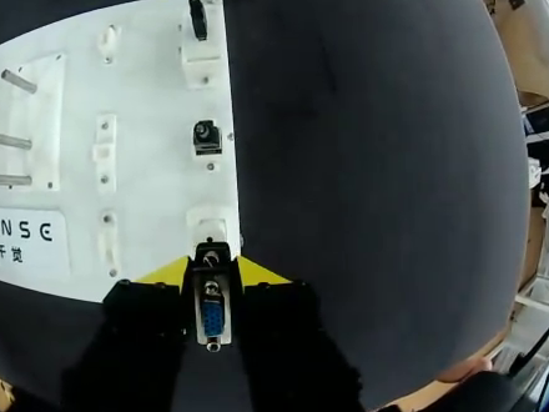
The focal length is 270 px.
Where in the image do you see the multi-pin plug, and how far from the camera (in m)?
[210, 317], 0.104 m

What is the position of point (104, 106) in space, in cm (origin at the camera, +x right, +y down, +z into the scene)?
(-12.5, -7.2, 15.6)

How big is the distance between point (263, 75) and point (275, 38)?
37 mm

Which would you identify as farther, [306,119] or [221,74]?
[306,119]

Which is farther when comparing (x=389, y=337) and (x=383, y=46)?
(x=389, y=337)

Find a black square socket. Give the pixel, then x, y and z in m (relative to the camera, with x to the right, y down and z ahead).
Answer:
(204, 135), at (-0.042, -0.042, 0.152)

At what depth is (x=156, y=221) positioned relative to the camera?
17.2cm

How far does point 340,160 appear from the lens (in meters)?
0.203

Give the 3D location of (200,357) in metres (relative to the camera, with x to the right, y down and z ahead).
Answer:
(-0.056, 0.134, 0.196)

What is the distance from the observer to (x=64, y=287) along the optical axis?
0.161 meters

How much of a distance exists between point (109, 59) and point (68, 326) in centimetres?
24.0

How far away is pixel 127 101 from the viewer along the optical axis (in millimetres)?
160

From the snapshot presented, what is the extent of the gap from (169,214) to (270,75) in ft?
0.424

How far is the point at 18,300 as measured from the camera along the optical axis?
0.511 feet

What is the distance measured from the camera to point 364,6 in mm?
198

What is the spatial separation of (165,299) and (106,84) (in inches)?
6.75

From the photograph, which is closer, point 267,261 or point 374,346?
point 267,261

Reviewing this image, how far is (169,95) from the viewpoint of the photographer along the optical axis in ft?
0.543

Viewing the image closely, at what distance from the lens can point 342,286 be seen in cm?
21.3

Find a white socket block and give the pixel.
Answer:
[210,226]
